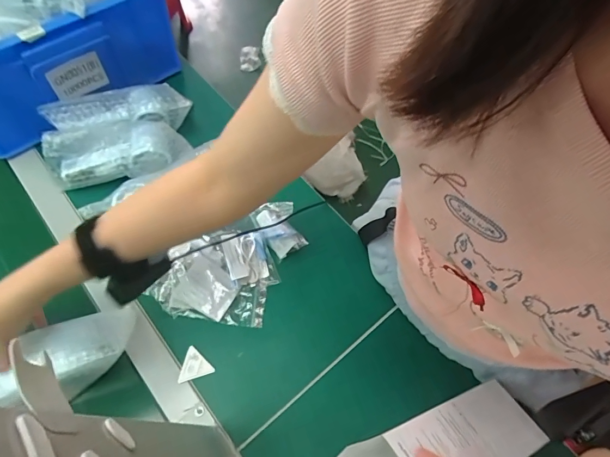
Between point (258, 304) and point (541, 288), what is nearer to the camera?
point (541, 288)

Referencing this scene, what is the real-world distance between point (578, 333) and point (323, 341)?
33.1 centimetres

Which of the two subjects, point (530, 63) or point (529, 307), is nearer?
point (530, 63)

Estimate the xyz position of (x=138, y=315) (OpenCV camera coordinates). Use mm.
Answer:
(-207, 109, 480)

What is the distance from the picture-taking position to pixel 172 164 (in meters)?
0.55

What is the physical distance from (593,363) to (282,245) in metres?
0.38

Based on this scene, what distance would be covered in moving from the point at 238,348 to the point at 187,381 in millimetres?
70

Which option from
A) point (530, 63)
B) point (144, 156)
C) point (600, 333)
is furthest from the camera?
point (144, 156)

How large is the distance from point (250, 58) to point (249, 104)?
169.4cm

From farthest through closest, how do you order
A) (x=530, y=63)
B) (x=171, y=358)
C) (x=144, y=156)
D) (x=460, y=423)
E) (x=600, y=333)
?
(x=144, y=156), (x=171, y=358), (x=460, y=423), (x=600, y=333), (x=530, y=63)

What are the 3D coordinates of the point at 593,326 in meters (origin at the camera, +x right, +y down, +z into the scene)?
(0.152, 0.051, 0.202)

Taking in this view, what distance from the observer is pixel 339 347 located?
0.50 m

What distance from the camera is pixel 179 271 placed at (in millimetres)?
503

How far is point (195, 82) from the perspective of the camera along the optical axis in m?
0.71

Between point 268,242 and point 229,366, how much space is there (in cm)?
16.8

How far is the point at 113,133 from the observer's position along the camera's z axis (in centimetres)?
55.9

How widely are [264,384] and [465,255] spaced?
328mm

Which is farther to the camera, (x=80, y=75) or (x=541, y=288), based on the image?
(x=80, y=75)

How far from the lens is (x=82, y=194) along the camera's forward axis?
584mm

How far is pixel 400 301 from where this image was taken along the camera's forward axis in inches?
17.97

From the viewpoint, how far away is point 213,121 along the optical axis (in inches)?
27.84

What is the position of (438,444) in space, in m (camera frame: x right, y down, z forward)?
(0.121, 0.196, 0.350)

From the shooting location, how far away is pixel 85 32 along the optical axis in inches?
20.91
